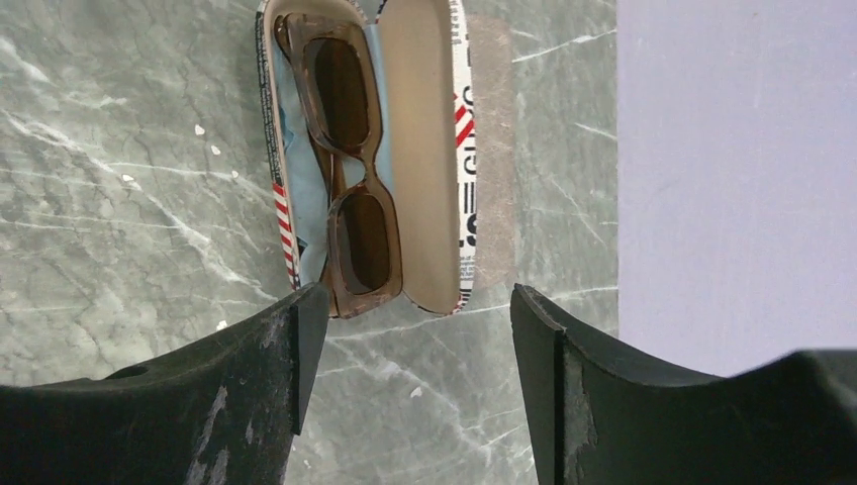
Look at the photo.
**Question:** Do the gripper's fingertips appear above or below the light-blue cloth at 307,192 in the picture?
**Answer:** The gripper's fingertips appear below the light-blue cloth at 307,192 in the picture.

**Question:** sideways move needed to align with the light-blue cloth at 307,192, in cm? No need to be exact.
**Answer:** Looks like 6 cm to the left.

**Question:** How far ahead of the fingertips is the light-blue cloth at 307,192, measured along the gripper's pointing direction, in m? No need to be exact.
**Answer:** Still 0.07 m.

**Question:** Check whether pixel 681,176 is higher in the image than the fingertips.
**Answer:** Yes.

